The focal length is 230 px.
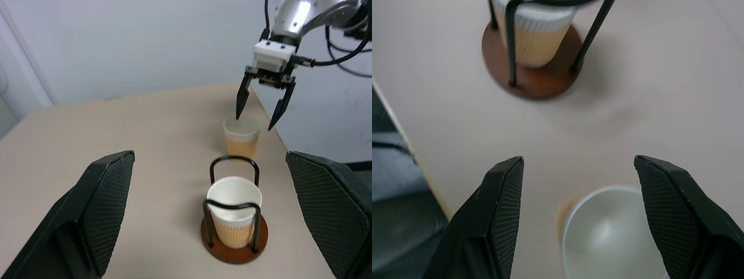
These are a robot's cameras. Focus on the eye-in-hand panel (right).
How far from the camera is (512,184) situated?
83mm

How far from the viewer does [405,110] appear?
220 millimetres

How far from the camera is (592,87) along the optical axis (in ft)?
0.839

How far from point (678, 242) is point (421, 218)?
0.427 meters

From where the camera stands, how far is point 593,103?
0.253 meters

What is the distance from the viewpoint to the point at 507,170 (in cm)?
8.1

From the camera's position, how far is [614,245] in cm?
22.8

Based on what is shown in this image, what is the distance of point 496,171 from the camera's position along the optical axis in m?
0.080

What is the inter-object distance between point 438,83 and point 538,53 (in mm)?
105

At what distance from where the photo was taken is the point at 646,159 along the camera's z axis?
0.314ft

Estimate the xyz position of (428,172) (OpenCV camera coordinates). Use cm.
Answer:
(-11.8, 3.1, 21.5)

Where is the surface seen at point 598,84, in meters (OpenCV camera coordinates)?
(0.048, -0.062, 0.257)

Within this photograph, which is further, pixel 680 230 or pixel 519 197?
pixel 519 197

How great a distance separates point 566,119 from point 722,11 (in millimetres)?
271

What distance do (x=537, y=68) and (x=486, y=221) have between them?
0.677ft

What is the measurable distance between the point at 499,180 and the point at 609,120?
0.198 meters

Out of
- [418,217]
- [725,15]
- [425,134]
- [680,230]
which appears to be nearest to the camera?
[680,230]

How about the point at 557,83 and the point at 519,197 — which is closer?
the point at 519,197

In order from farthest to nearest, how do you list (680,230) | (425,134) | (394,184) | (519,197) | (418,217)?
(394,184)
(418,217)
(425,134)
(519,197)
(680,230)

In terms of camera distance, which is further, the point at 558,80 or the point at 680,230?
the point at 558,80

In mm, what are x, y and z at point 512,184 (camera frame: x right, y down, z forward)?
(-15, 16, 83)

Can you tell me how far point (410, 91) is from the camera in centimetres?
22.3

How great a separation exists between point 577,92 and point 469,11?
145 millimetres
